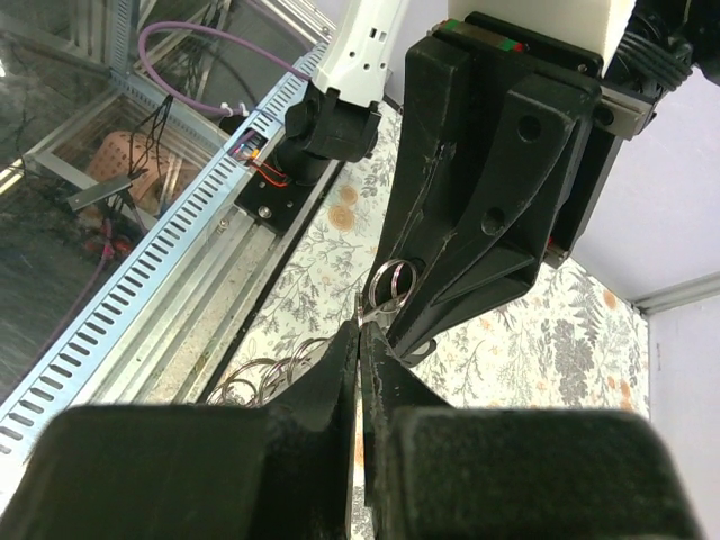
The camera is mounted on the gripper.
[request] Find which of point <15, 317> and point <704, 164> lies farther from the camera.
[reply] point <704, 164>
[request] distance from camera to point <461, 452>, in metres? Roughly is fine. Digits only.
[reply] 0.03
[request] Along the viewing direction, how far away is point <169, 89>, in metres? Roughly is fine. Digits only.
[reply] 0.49
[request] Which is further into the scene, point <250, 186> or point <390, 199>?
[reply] point <250, 186>
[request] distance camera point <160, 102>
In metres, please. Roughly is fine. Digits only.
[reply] 0.51
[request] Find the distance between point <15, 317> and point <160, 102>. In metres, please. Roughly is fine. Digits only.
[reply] 0.28
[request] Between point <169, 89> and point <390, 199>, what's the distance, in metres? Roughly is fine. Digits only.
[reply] 0.43
